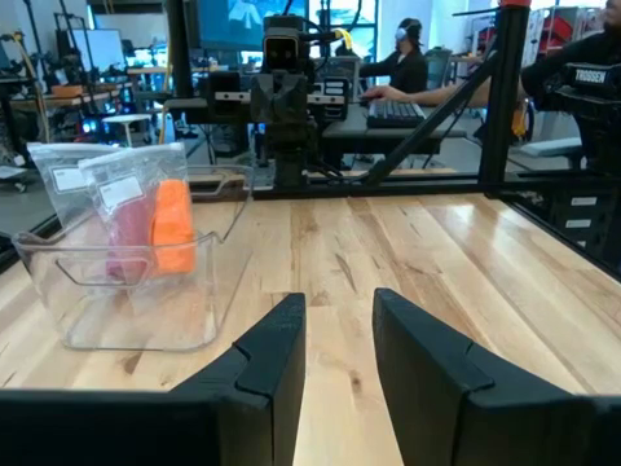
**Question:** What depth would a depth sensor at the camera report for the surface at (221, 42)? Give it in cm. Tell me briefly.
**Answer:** I'd estimate 106.0 cm.

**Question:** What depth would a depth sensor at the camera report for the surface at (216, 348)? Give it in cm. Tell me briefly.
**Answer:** I'd estimate 38.4 cm.

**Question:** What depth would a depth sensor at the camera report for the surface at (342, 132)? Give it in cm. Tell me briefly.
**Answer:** I'd estimate 113.8 cm.

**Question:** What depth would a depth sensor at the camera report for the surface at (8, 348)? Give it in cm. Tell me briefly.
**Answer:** I'd estimate 39.2 cm.

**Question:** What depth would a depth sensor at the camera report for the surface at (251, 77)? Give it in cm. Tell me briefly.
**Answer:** I'd estimate 56.4 cm.

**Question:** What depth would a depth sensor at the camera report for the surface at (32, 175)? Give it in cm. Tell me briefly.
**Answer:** I'd estimate 396.1 cm.

